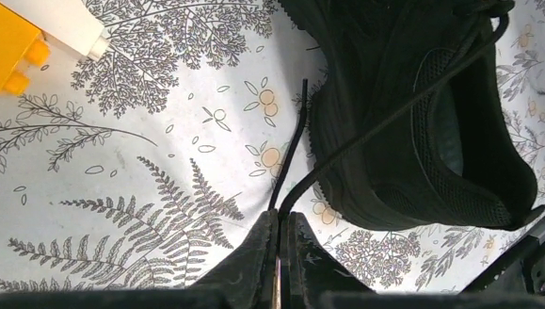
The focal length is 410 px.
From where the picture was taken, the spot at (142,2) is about 0.213 metres away.
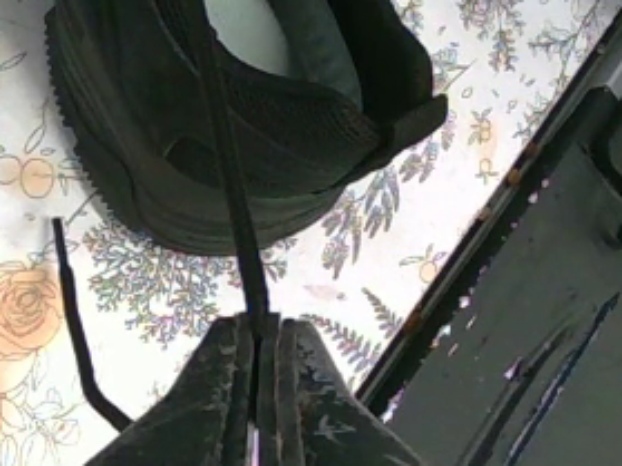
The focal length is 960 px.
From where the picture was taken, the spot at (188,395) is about 0.105 metres away.
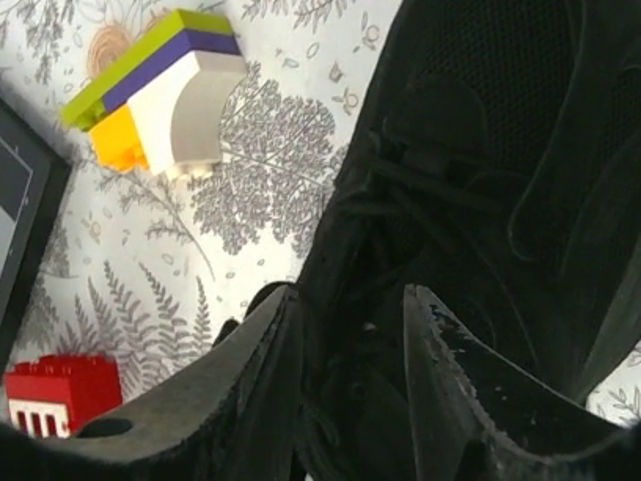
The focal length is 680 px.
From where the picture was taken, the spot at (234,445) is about 0.078 metres away.
